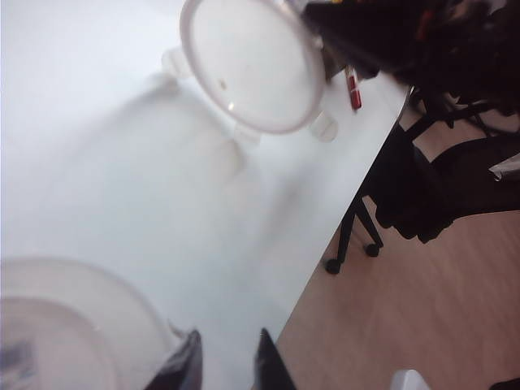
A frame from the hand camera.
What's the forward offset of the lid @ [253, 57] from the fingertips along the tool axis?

10.9 in in the pointing direction.

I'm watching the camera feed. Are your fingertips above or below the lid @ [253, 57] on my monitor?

In the photo, the fingertips are below the lid @ [253, 57].

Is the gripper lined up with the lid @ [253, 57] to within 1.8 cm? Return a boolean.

false

